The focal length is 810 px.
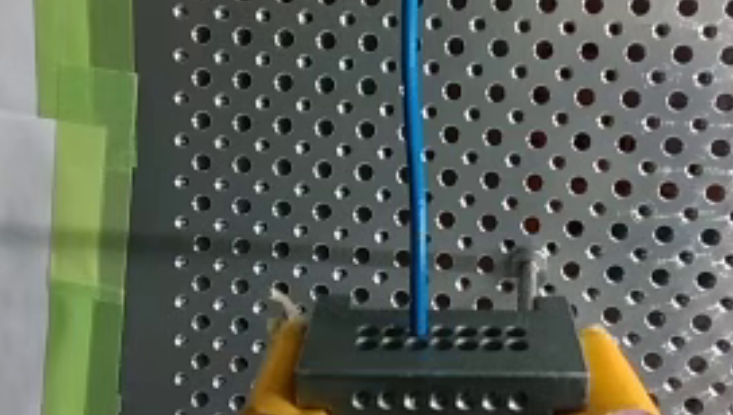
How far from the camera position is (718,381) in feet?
1.19

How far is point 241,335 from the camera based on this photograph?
0.41 meters

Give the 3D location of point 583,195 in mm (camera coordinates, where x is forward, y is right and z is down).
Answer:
(364, 99, -6)

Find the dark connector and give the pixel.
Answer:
[437,354]

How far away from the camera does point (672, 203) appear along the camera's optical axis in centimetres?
35.8

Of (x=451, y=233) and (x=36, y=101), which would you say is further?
(x=36, y=101)

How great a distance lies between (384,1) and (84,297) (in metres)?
0.21

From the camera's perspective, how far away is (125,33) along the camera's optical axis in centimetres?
40.0

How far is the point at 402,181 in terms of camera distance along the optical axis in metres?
0.38

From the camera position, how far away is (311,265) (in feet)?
1.30

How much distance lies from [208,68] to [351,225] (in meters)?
0.10

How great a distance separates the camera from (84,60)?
0.41 meters

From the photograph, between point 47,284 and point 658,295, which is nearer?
point 658,295

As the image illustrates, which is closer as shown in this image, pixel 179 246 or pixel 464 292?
pixel 464 292

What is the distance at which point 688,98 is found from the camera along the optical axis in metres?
0.35

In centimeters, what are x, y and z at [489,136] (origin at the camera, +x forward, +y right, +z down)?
(37.8, 5.8, -3.4)

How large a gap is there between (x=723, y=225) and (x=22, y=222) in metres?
0.34

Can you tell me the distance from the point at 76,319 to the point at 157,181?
0.278 ft
